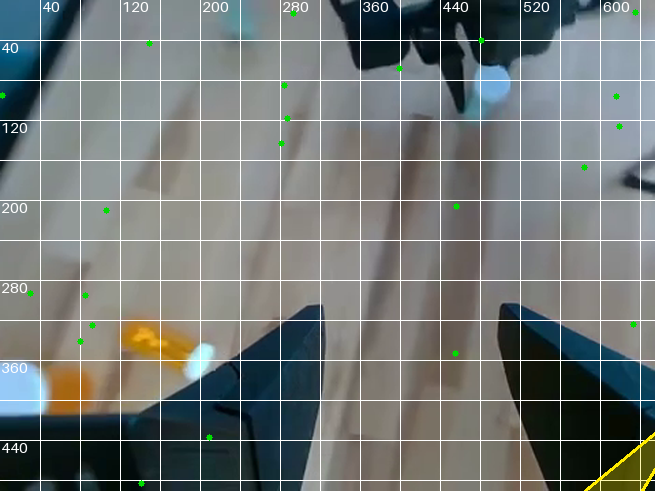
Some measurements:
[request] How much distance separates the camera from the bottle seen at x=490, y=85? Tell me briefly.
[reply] Roughly 32.8 cm.
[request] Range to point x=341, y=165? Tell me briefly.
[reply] Estimated at 38.5 cm.
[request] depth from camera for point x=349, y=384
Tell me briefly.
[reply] Estimated at 33.9 cm.
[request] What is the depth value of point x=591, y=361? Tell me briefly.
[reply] 6.9 cm or so.
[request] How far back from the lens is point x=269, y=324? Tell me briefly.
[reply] Around 35.3 cm.
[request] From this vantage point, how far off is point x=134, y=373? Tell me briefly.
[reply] Approximately 34.6 cm.
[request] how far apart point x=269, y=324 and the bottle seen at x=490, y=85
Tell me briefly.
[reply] approx 25.2 cm
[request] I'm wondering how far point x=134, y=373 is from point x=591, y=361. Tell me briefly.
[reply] Roughly 34.3 cm in a straight line.
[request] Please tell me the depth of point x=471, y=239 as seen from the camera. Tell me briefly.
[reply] Point x=471, y=239 sits about 36.5 cm away.
